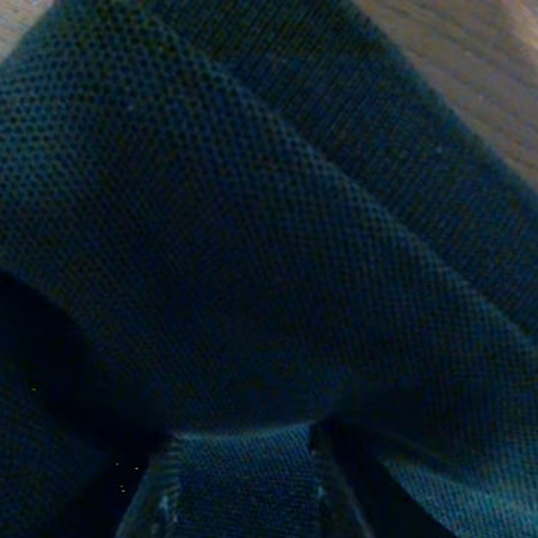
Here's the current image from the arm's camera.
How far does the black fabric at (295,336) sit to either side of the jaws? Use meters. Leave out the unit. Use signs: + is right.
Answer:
0.011
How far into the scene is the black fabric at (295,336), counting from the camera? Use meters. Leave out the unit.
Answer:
0.087
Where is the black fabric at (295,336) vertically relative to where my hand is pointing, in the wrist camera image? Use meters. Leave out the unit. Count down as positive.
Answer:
-0.023
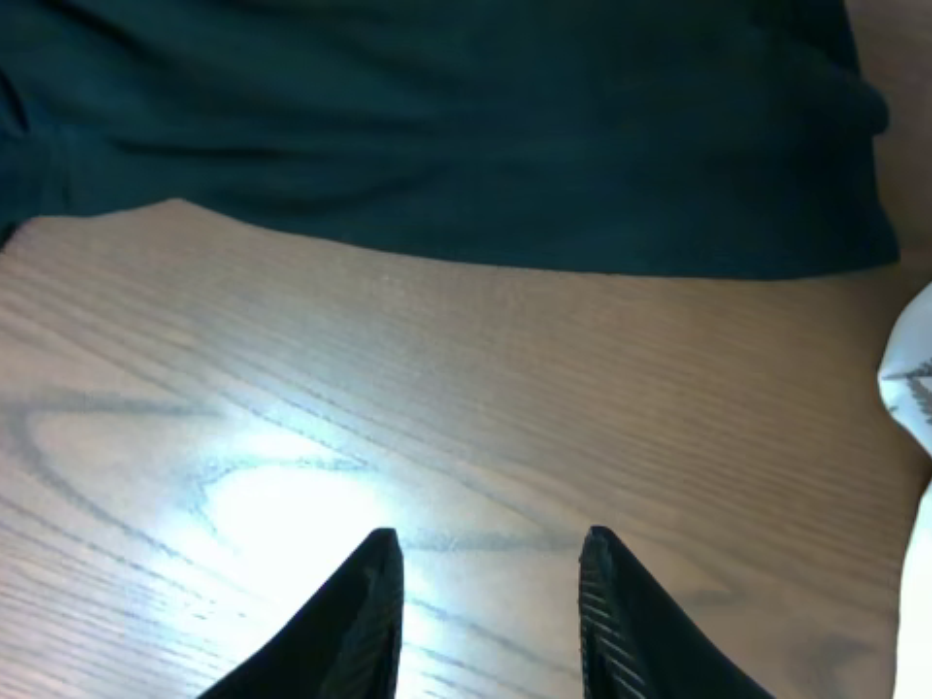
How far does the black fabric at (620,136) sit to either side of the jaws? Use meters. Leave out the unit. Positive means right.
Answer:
0.061
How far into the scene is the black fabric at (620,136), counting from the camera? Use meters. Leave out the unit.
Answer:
0.307
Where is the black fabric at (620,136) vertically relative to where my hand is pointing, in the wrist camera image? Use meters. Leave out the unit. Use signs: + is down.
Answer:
-0.037
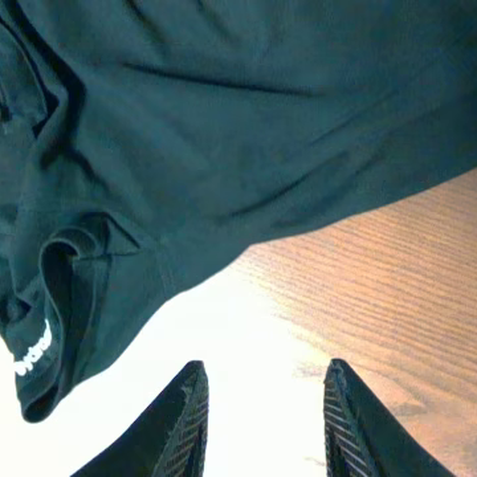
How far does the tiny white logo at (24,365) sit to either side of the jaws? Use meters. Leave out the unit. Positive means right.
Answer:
-0.170
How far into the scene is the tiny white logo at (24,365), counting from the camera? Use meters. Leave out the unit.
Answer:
0.298
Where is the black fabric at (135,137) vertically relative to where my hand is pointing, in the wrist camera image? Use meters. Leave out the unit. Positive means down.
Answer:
-0.008
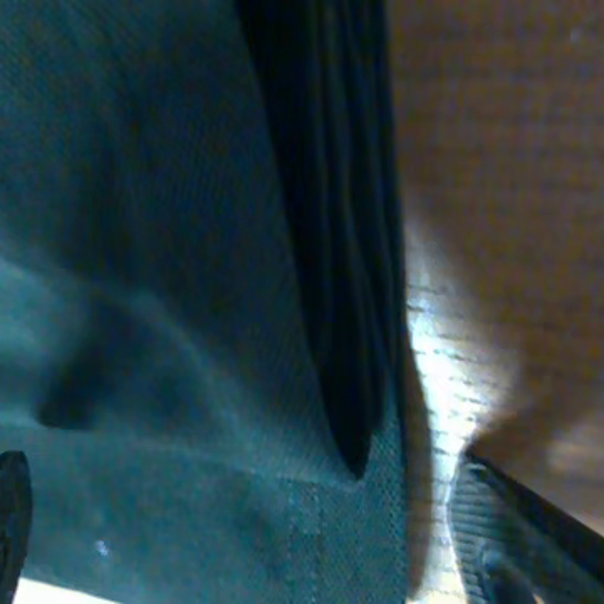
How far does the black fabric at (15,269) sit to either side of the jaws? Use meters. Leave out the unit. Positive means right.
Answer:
-0.042
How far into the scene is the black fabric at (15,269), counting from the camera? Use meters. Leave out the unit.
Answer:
0.101
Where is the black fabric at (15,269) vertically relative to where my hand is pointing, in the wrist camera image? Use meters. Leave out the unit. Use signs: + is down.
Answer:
-0.034
